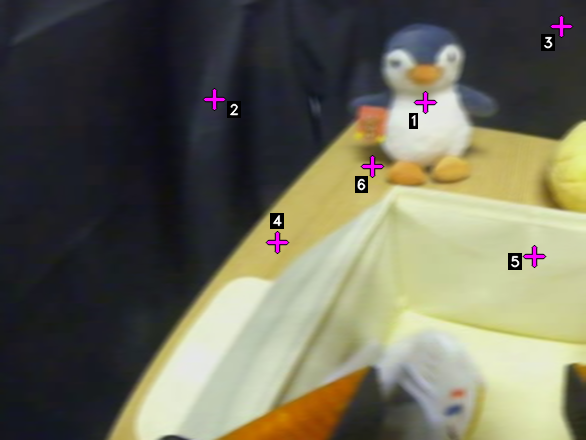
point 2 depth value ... 0.817 m
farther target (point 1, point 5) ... point 1
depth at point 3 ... 0.496 m
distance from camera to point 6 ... 0.575 m
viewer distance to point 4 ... 0.470 m
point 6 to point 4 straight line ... 0.205 m
